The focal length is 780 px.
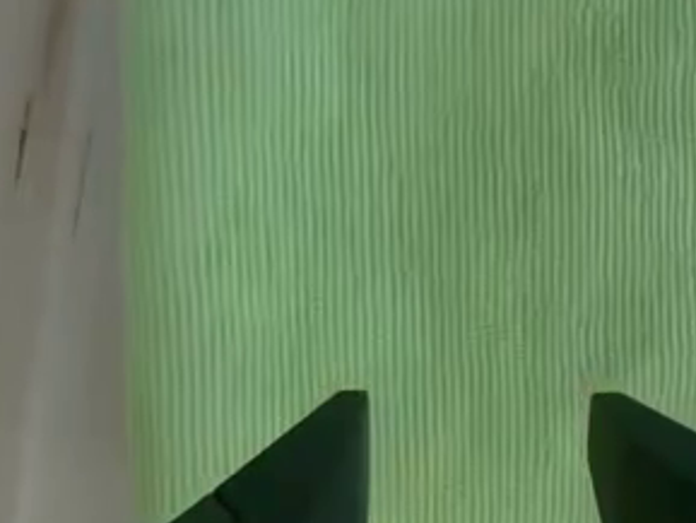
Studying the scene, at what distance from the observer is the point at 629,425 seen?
89mm

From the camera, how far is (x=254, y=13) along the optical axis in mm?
168

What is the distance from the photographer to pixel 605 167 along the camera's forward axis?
0.561ft

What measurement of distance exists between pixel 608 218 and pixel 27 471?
136 millimetres

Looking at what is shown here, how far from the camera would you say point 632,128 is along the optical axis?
0.171 meters

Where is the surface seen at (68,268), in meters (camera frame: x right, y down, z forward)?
(-0.057, 0.002, 0.168)

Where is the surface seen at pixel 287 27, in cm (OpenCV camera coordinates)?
(-1.2, -4.9, 16.9)

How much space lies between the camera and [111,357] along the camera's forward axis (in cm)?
16.9

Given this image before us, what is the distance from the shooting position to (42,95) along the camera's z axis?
6.60 inches

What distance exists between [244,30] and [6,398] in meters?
0.091

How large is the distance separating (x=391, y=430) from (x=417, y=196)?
0.169 ft

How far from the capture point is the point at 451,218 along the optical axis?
0.559 ft

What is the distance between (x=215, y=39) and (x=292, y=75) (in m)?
0.017

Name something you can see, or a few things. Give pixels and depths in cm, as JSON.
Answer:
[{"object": "cloth", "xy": [478, 150], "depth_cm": 17.0}]

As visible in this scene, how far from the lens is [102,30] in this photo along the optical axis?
168 millimetres
